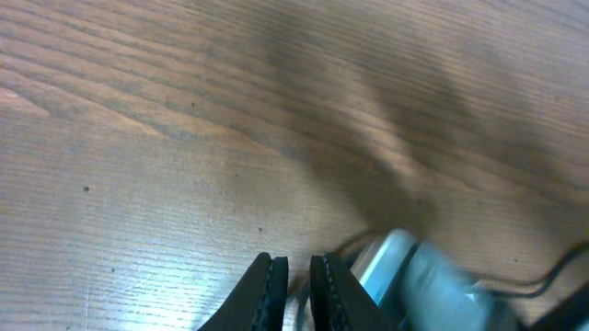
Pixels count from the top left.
Operator: What's the distance to the spot at pixel x=497, y=17 from the camera position? Give it in millimetres. Digits only.
Robot: 302
Operator: Checking: how far is the spot at pixel x=537, y=131 from my camera right now? Give it in millimetres. Digits only.
Robot: 299
Operator: The spot at pixel x=537, y=131 and the spot at pixel x=497, y=17: distance? Give it in millimetres. Digits only.
Robot: 124
Operator: The spot at pixel x=354, y=52 — depth? Give it in millimetres. Digits only.
Robot: 260
Operator: Which one is deeper in the image, the spot at pixel x=524, y=157 or the spot at pixel x=103, y=123?
Robot: spot at pixel x=524, y=157
